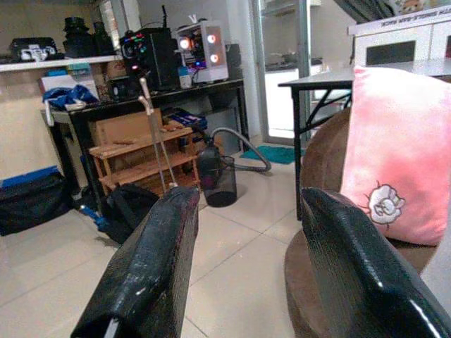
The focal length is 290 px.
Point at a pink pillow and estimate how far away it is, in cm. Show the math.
Location: (397, 169)
Edge pixels: (390, 237), (409, 73)
Size in pixels = sqrt((409 - 390)^2 + (237 - 73)^2) = 165 px
Physical size: about 36.1 cm
Distance from the camera = focal length * physical size / size in pixels = 290 * 36.1 / 165 = 63.4 cm
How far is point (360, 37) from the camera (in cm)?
148.6
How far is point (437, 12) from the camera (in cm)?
125.3
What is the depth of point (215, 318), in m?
0.943
